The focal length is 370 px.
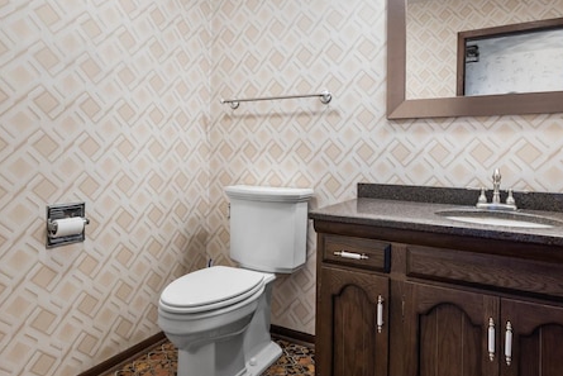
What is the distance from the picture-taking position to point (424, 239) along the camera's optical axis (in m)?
1.25

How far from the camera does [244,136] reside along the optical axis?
236cm

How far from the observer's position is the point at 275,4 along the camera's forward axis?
2.16 meters

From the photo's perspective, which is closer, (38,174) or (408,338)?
(408,338)

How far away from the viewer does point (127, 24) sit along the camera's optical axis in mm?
1948

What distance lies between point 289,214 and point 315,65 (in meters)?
0.86

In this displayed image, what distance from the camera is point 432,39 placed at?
1.70m

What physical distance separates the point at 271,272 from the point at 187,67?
4.45 ft

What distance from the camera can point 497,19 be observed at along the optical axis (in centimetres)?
155

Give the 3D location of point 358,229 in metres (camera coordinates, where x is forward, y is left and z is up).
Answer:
(1.39, -0.30, -0.16)

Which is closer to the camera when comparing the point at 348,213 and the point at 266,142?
the point at 348,213

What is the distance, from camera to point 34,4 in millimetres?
1576

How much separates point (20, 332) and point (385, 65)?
202 cm

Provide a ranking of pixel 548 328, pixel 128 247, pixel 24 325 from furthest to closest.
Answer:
pixel 128 247
pixel 24 325
pixel 548 328

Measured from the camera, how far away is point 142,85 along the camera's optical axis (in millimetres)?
2065

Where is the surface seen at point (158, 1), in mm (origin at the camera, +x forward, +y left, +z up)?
(2095, 699, 1074)

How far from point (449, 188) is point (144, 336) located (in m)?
1.82

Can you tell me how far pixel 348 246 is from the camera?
56.3 inches

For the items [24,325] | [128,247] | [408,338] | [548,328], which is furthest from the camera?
[128,247]

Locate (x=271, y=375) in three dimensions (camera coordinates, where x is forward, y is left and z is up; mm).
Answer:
(1941, 41, -934)

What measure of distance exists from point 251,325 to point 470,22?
6.07ft

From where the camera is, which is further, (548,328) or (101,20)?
(101,20)

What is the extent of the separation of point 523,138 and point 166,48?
6.42 feet
